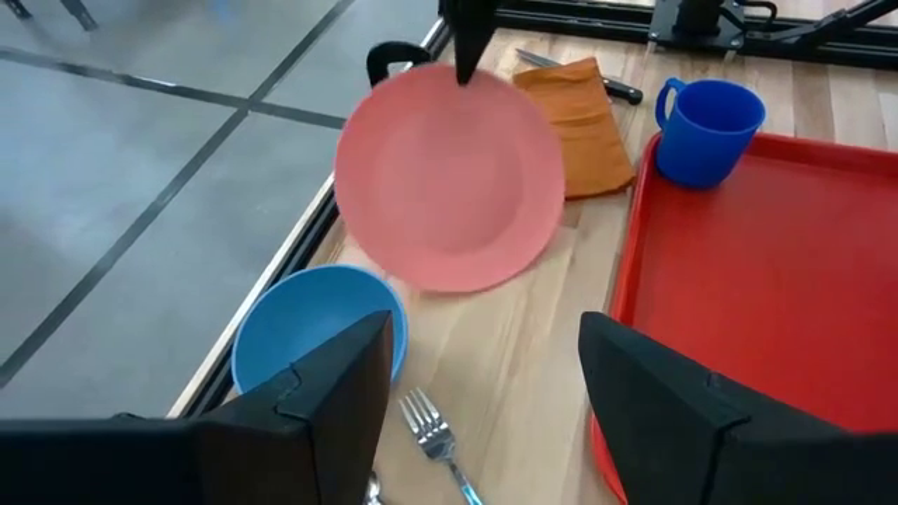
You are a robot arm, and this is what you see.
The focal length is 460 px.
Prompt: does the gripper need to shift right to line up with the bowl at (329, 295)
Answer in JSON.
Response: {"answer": false}

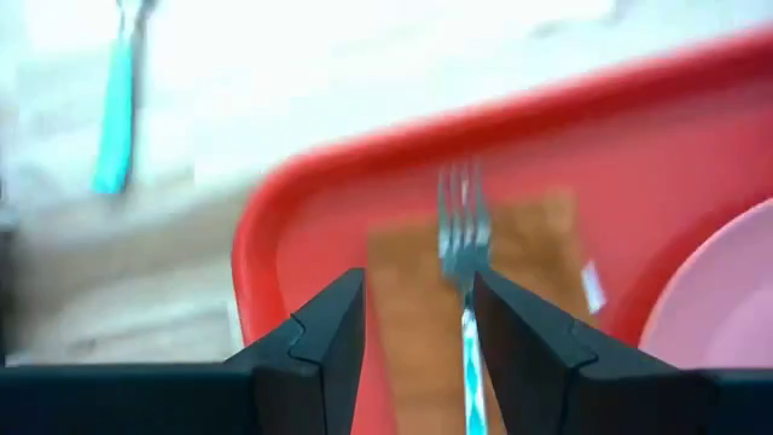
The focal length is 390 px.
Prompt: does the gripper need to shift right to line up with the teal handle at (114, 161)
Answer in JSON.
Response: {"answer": false}

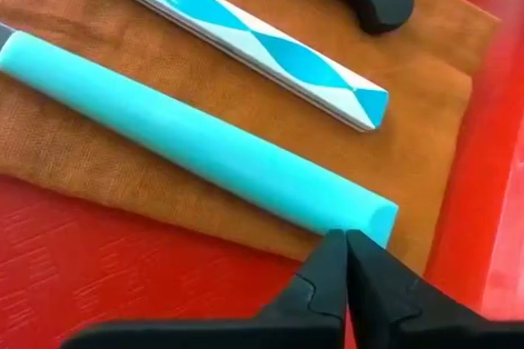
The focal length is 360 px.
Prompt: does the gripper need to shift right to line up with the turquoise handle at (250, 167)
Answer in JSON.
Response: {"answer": false}

